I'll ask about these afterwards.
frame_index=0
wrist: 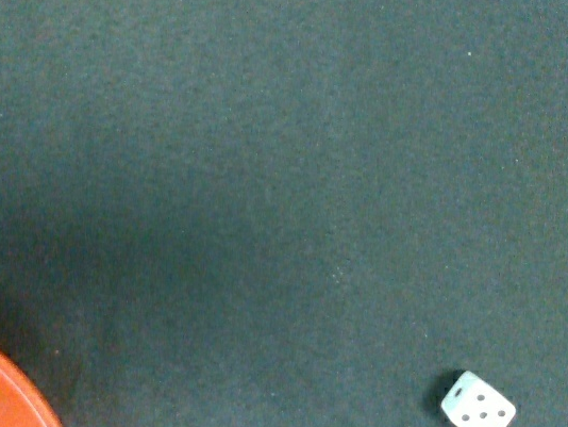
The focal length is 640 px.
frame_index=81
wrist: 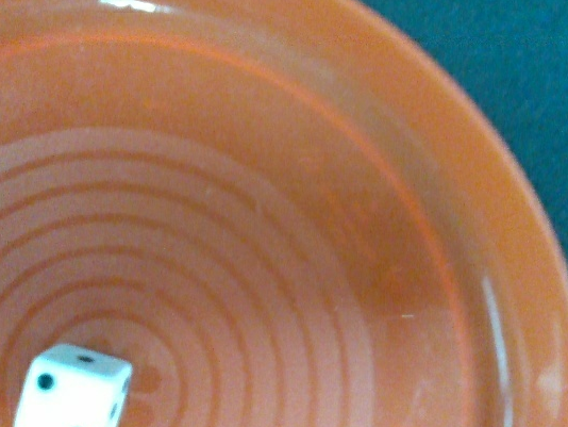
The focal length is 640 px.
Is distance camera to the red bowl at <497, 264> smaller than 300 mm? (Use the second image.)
yes
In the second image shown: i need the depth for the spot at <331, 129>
Relative to the camera, the spot at <331, 129> sits at a depth of 136 mm.
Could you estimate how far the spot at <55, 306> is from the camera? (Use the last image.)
The depth of the spot at <55, 306> is 139 mm.
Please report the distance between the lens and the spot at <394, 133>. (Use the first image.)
The spot at <394, 133> lies at roughly 229 mm from the camera.
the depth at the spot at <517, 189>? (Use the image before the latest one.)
The camera sees the spot at <517, 189> at a depth of 229 mm.
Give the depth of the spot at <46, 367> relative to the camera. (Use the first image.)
Seen from the camera, the spot at <46, 367> lies at a depth of 232 mm.
